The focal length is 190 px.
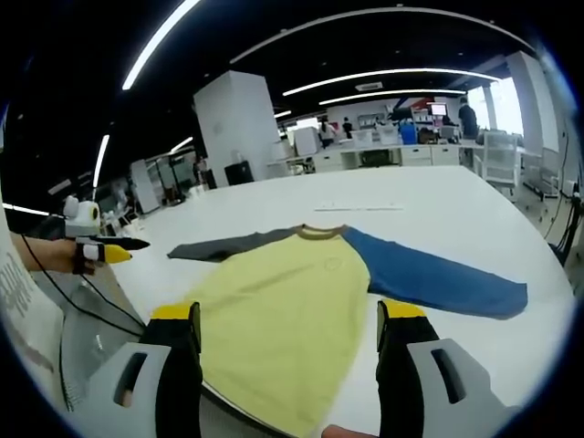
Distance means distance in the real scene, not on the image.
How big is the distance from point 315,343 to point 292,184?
93.5 cm

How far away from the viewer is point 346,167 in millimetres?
2518

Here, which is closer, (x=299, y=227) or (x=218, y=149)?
(x=299, y=227)

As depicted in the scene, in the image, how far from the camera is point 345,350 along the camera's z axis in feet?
0.615

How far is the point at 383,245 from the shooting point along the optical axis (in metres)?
0.363

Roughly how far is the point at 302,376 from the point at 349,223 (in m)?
0.405

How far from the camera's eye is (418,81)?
13.739 feet

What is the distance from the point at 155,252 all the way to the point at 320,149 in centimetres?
263.8

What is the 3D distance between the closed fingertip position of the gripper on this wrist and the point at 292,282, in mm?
220

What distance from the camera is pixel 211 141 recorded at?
3179mm

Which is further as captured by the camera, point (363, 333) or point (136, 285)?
point (136, 285)

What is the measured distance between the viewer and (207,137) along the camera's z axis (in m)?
3.179

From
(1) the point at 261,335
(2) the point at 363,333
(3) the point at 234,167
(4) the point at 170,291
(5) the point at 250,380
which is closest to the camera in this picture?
(5) the point at 250,380

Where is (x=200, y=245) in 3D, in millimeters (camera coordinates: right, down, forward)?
(-292, 86, 597)

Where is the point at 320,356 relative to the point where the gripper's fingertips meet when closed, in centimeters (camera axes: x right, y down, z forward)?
(2.9, 11.2, 6.2)

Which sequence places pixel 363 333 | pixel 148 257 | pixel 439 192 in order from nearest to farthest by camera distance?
pixel 363 333 → pixel 439 192 → pixel 148 257

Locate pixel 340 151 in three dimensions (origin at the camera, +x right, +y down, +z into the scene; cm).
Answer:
(68.5, -88.2, 232.5)

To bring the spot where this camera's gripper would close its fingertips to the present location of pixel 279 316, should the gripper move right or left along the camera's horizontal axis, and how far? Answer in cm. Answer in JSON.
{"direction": "left", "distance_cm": 2.4}

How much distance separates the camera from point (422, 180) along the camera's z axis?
2.198 ft

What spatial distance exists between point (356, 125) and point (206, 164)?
5004mm

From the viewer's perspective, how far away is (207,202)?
4.105 ft

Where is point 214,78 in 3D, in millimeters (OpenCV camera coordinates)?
(-1283, -2492, 2556)

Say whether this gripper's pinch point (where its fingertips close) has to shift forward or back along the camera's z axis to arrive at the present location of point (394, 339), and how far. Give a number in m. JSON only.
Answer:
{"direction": "back", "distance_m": 0.059}

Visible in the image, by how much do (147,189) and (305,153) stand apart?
717.1 cm

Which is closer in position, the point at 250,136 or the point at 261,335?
the point at 261,335

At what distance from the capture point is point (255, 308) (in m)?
0.296

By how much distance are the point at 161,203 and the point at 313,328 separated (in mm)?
8712
